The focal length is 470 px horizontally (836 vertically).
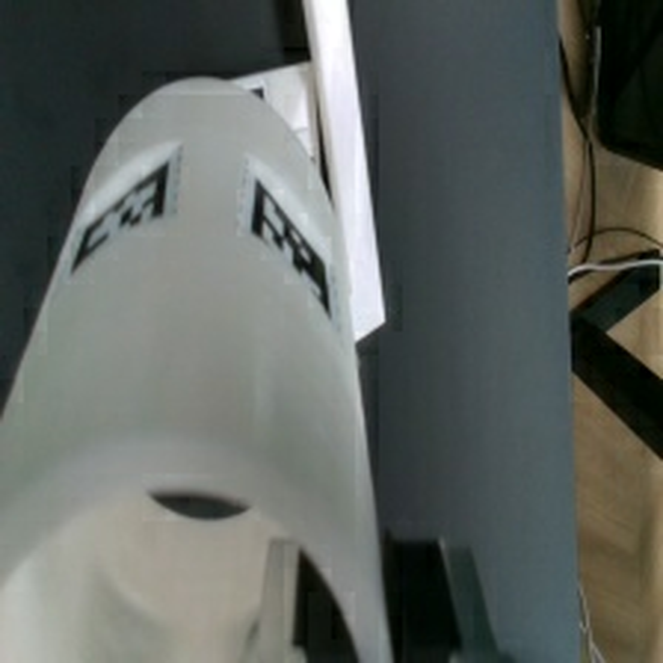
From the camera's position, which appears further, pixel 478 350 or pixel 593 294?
pixel 593 294

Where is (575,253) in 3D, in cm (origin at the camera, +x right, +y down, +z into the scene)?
(67.2, -11.6, 131.9)

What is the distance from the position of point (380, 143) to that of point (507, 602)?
27.5 centimetres

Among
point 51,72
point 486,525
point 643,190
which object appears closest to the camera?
point 51,72

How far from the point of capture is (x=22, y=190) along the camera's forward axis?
28.0cm

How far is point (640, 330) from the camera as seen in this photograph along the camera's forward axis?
1434 mm

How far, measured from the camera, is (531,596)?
1.456 ft

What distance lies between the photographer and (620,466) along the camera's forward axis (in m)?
1.553

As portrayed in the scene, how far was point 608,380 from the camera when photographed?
118.7cm

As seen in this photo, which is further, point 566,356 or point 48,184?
point 566,356

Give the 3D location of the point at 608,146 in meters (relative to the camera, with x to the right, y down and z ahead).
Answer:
(0.720, -0.268, 1.242)

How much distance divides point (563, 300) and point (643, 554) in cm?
162.1

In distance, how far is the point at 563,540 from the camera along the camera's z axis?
0.441 metres

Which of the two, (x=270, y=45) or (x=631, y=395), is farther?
(x=631, y=395)

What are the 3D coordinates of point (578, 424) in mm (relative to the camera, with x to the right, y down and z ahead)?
(764, 175, 1480)

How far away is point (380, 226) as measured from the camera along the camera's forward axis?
340 millimetres

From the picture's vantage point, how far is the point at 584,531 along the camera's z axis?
1.570 meters

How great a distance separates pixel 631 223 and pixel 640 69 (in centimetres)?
33.5

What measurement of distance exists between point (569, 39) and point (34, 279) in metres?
1.249

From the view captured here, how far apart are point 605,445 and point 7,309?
165.0cm

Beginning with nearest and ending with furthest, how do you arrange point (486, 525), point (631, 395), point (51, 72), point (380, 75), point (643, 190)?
point (51, 72)
point (380, 75)
point (486, 525)
point (631, 395)
point (643, 190)

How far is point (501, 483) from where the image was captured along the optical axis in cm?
41.1

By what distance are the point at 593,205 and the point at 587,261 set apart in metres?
0.090
